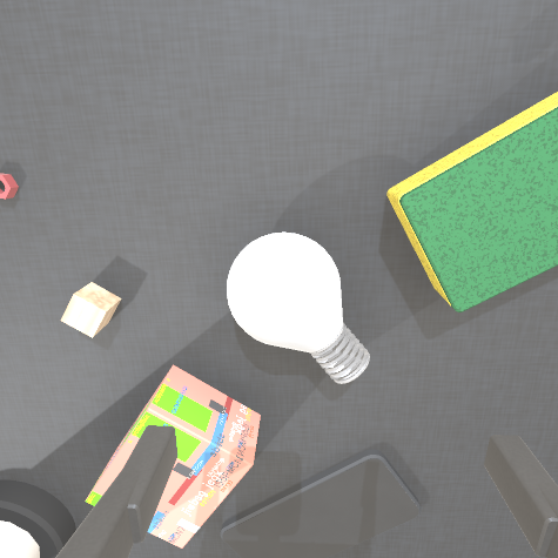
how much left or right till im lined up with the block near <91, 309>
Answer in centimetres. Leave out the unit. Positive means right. -12.8
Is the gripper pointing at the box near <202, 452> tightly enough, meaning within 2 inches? No.
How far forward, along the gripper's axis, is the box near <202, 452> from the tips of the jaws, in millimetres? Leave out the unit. 88
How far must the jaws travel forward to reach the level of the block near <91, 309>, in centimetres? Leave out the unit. 11.2
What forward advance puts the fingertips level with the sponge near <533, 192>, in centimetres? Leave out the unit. 9.5
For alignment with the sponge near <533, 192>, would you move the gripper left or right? right
